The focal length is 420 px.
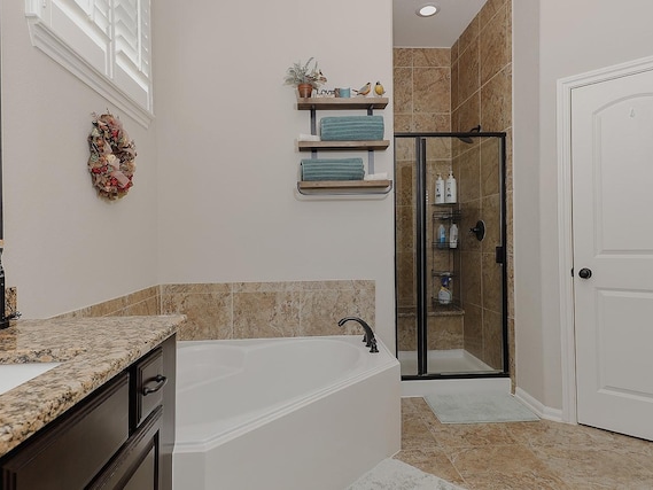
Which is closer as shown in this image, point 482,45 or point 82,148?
point 82,148

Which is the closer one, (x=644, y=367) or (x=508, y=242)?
(x=644, y=367)

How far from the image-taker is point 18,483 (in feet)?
1.87

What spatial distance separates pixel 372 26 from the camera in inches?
109

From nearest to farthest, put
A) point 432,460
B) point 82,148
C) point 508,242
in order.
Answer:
point 82,148 → point 432,460 → point 508,242

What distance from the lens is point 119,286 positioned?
7.04 ft

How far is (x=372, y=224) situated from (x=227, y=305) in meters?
1.09

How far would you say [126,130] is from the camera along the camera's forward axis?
2.25m

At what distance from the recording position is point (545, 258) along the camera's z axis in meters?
2.66

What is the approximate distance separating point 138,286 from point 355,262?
1332 millimetres

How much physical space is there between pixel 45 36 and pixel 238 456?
1.61m

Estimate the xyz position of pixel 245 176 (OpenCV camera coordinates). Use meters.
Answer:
(-0.53, -0.45, 2.75)

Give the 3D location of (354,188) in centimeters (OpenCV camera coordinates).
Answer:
(18, -37, 274)

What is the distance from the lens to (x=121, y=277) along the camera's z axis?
216 centimetres

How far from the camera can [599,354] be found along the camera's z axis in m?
2.48

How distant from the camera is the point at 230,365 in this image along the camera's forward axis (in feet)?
8.23

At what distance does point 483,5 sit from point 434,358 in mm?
2855

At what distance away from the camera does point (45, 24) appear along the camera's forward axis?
4.73 feet

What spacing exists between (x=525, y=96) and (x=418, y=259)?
133 cm

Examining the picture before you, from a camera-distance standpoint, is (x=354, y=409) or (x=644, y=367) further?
(x=644, y=367)

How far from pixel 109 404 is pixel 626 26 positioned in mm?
3046

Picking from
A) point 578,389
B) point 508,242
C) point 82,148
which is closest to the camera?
point 82,148

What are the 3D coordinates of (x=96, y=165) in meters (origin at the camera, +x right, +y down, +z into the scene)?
(-0.99, -0.34, 1.82)
